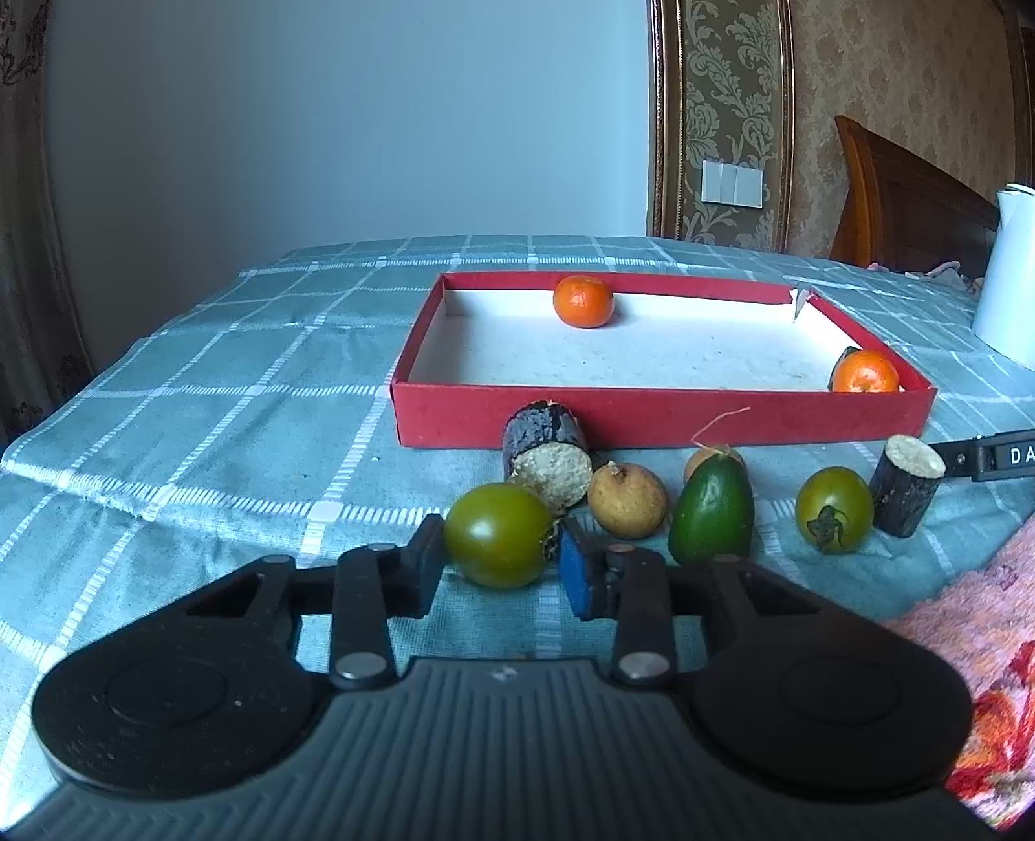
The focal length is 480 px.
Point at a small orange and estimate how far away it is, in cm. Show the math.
Pixel: (583, 301)
Edges: (553, 301), (614, 301)
Size in the image = 614 - 553 = 61 px
True size: about 4.4 cm
Distance = focal length * true size / size in the image = 480 * 4.4 / 61 = 34.6 cm
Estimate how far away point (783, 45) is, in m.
0.722
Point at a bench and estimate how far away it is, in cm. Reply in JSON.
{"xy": [214, 401], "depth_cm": 26.7}
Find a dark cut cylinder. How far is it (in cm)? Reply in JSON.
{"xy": [548, 453], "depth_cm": 17.4}
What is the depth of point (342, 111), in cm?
71.9
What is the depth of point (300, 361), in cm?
31.5
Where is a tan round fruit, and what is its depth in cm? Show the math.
Pixel: (626, 500)
Edges: (587, 491), (668, 511)
Size in the image = sqrt((668 - 587)^2 + (511 - 491)^2) = 83 px
True size: about 3.0 cm
Distance = focal length * true size / size in the image = 480 * 3.0 / 83 = 17.3 cm
